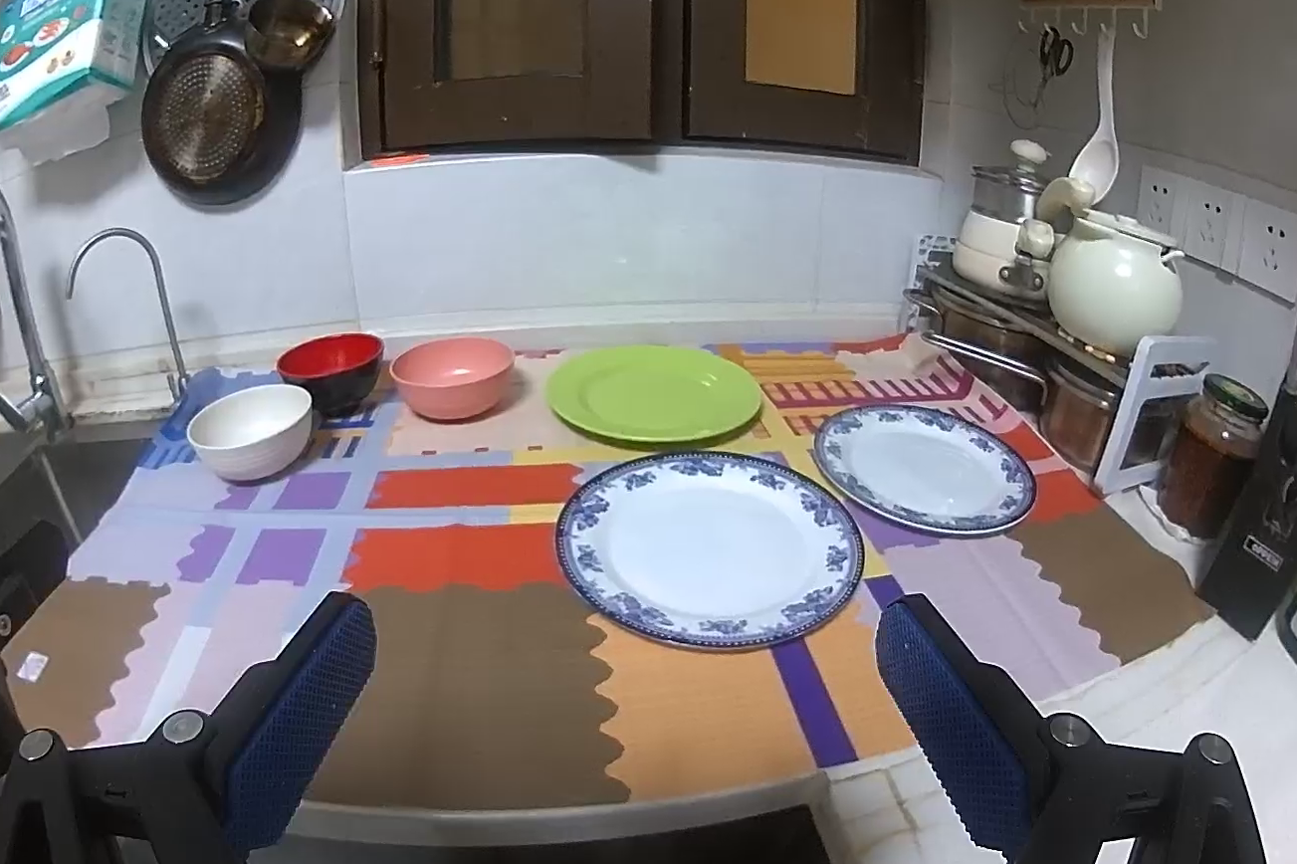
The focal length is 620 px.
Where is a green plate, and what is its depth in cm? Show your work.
Position in the image: (651, 393)
Edge pixels: (543, 390), (761, 403)
Apparent span = sqrt((761 - 543)^2 + (403 - 390)^2) = 218 px
Real span: about 21.3 cm
Depth = focal length * real span / apparent span = 620 * 21.3 / 218 = 60.6 cm
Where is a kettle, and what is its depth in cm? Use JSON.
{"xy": [1114, 297], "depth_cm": 41.5}
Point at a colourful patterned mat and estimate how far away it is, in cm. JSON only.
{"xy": [457, 526], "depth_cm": 44.0}
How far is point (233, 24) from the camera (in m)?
0.470
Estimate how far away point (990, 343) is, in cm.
61.0
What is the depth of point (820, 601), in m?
0.356
